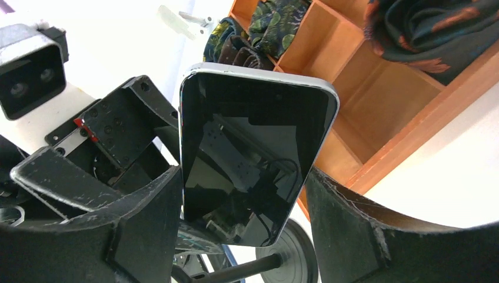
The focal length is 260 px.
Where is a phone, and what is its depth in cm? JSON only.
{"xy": [257, 114], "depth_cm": 11.3}
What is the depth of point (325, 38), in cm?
31.4
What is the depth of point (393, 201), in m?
0.248
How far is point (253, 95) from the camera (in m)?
0.106
